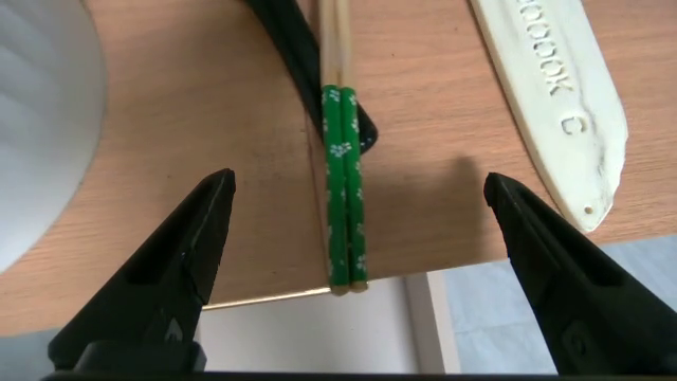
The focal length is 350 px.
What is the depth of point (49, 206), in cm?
14.3
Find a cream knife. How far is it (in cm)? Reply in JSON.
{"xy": [555, 107], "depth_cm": 14.8}
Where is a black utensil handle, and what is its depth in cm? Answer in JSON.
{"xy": [286, 53], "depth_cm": 15.6}
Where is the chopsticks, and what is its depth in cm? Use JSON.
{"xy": [344, 191], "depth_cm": 13.3}
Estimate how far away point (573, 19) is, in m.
0.15
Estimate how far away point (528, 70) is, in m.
0.15
